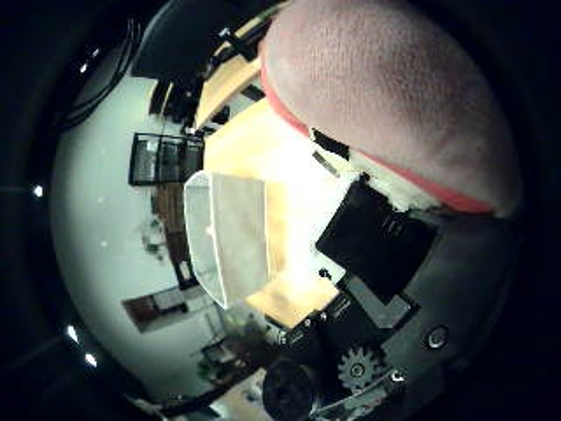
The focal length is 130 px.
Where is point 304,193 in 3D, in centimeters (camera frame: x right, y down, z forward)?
(5.7, -2.9, 28.8)

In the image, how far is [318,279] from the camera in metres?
0.277

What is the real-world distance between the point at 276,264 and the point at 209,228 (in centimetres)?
21.6

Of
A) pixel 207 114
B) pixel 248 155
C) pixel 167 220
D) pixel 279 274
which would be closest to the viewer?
pixel 279 274

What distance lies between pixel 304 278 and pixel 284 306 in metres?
0.142

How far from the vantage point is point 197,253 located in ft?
1.357

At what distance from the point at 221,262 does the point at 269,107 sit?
1.411ft

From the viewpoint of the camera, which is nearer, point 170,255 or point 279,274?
point 279,274

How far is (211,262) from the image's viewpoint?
0.451 m

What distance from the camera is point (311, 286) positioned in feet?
0.943

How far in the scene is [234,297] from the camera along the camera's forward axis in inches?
10.93

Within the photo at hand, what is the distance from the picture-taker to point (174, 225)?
1.782 metres

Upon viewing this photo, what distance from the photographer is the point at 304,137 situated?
0.276 metres

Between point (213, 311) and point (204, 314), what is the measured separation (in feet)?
0.830

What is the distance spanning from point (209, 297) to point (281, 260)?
3435mm

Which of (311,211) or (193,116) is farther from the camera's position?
(193,116)

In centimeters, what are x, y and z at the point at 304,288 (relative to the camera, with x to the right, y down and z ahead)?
(6.5, 20.8, 30.1)

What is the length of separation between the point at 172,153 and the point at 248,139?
2.538 m

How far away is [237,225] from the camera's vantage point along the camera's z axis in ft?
0.947

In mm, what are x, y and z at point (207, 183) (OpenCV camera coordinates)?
(-222, -74, 381)

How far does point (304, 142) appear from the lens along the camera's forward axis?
27.9cm

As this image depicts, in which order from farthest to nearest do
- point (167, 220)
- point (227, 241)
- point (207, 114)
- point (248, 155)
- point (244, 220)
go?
1. point (167, 220)
2. point (207, 114)
3. point (248, 155)
4. point (244, 220)
5. point (227, 241)

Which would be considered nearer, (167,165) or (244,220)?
(244,220)
